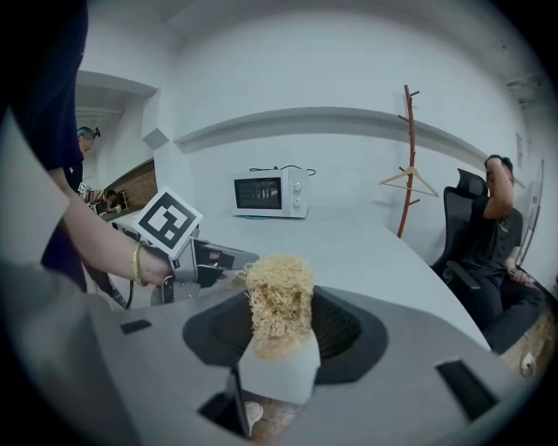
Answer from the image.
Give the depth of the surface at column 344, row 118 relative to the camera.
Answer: 84.0 centimetres
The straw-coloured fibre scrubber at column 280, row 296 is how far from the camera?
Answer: 9.3 centimetres
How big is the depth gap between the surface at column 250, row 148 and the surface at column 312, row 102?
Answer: 32.4 centimetres
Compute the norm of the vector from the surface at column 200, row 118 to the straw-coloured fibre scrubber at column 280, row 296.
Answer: 151.2 centimetres
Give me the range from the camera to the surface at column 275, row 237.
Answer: 49.7 centimetres
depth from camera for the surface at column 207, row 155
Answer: 115.4 centimetres
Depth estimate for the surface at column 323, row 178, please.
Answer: 103.5 centimetres
